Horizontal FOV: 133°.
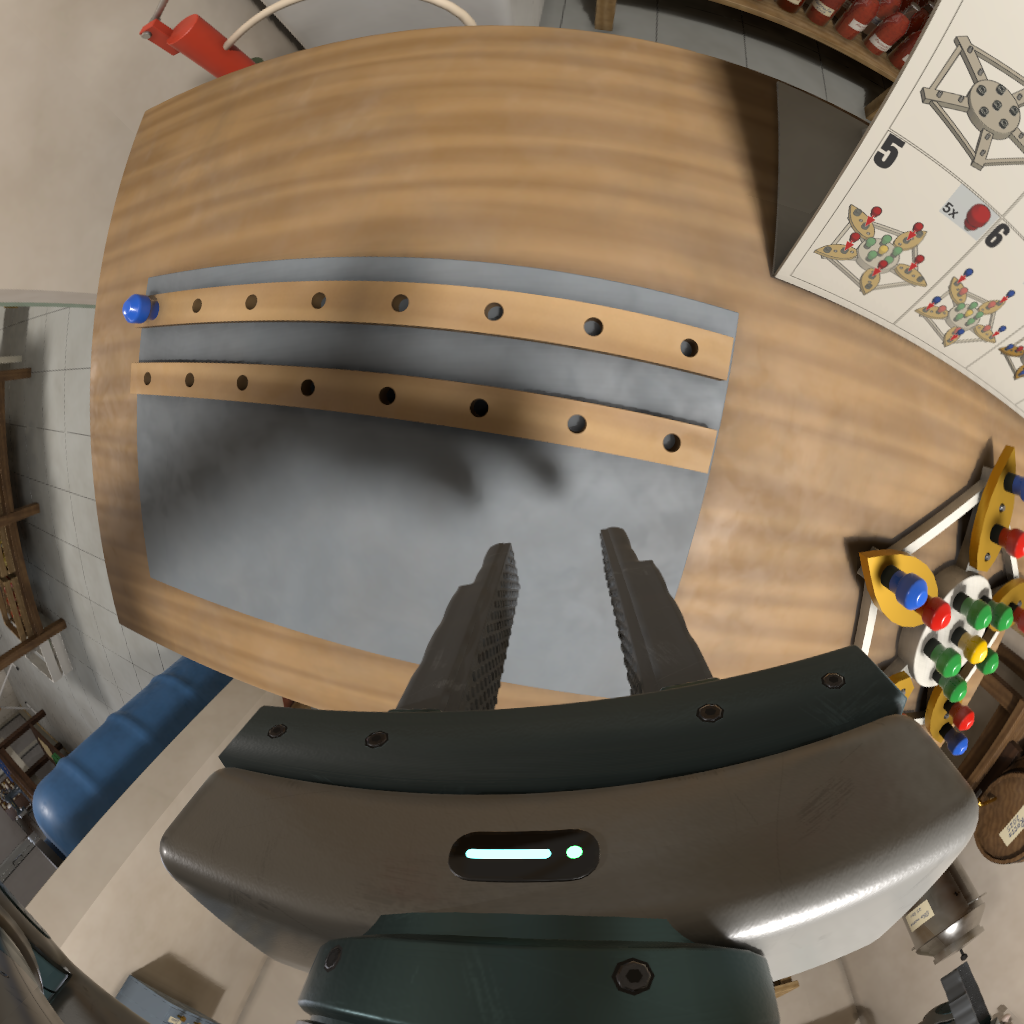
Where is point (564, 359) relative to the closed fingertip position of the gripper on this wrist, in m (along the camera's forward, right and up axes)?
(0.057, 0.011, 0.117)

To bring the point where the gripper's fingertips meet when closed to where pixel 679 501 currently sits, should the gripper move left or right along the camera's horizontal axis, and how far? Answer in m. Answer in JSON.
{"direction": "right", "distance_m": 0.089}

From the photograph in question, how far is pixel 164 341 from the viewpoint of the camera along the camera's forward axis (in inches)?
11.07

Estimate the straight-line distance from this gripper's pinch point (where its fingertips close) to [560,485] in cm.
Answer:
8.9

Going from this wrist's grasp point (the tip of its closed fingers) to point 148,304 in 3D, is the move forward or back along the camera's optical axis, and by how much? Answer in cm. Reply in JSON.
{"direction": "forward", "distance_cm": 3.8}

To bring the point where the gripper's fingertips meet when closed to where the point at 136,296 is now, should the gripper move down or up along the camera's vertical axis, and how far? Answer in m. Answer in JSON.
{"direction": "up", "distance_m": 0.195}

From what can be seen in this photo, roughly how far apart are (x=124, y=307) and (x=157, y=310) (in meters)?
0.033

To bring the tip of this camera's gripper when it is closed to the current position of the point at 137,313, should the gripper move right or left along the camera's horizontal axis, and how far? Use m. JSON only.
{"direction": "left", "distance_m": 0.321}

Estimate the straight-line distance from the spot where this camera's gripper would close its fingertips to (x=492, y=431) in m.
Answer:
0.099

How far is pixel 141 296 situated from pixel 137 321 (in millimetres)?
21

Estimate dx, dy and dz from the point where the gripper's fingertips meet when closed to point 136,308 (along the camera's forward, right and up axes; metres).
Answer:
(0.028, -0.321, 0.184)

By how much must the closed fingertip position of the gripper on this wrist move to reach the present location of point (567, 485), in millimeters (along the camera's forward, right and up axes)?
(78, 14, 39)

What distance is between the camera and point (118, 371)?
0.302 meters

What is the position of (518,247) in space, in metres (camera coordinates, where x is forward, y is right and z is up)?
(0.253, 0.004, 0.173)

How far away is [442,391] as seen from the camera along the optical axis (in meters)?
0.261

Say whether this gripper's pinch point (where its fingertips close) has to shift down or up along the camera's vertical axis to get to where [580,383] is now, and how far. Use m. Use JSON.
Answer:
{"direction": "up", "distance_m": 0.103}

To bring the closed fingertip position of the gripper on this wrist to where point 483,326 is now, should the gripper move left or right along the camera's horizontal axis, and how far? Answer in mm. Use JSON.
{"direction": "left", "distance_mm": 39}

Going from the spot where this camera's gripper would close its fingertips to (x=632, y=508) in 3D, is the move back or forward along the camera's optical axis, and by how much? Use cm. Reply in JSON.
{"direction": "forward", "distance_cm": 7.8}

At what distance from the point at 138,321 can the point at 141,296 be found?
0.069 ft

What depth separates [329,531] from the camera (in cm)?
31.1
